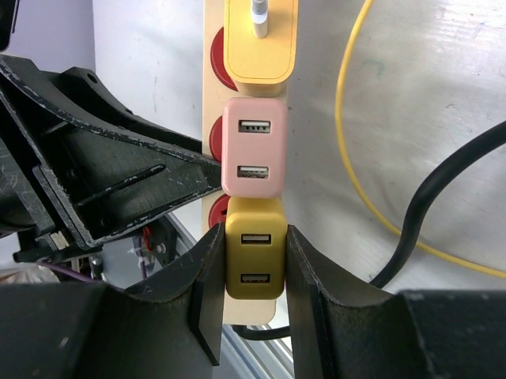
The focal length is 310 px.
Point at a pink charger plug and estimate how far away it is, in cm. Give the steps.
Pixel: (255, 122)
Opposite edges: (253, 197), (255, 98)
Size in pixels = √((255 − 253)² + (197 − 98)²) = 99 px
True size ≈ 4.0 cm
Distance from the camera = focal length × true size ÷ size in pixels = 310 × 4.0 ÷ 99 = 12.5 cm
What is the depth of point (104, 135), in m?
0.155
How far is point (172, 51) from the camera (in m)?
0.329
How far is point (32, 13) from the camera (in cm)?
49.3
